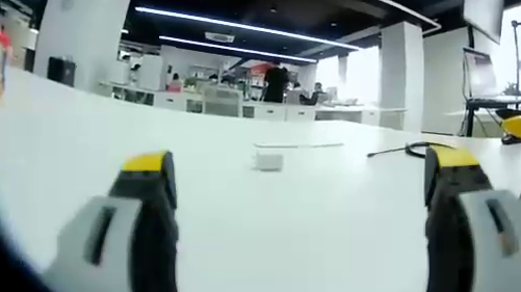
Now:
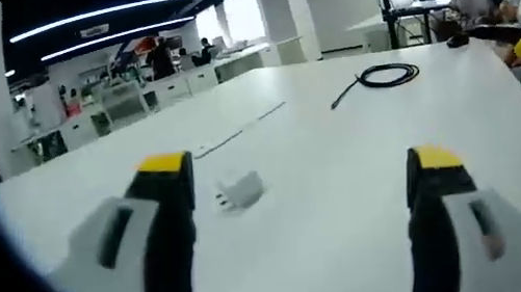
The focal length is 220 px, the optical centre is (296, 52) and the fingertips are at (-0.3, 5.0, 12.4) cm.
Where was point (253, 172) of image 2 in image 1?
[280, 155]
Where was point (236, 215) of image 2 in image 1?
[254, 171]
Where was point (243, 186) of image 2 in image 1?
[269, 159]
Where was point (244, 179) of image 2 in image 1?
[272, 156]
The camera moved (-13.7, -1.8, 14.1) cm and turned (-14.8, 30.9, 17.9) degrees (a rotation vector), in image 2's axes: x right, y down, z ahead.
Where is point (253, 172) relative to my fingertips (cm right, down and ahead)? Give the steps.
Match in image 1: (280, 155)
Lens distortion: too large to triangulate
Depth ≈ 24.9 cm
Right of the camera ≈ -5.6 cm
Down from the camera ≈ 15.5 cm
From the fingertips = (right, down, depth) - fingertips = (-5.6, 15.5, 24.9) - (-0.3, 5.0, 12.4) = (-5.3, 10.5, 12.5) cm
Would closing now pinch that exact spot? no
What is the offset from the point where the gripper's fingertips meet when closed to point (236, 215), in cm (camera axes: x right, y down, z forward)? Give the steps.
Match in image 1: (254, 171)
Lens distortion: too large to triangulate
Depth ≈ 20.6 cm
Right of the camera ≈ -7.3 cm
Down from the camera ≈ 19.9 cm
From the fingertips = (right, down, depth) - fingertips = (-7.3, 19.9, 20.6) - (-0.3, 5.0, 12.4) = (-7.0, 14.9, 8.2) cm
Would closing now pinch that exact spot? no
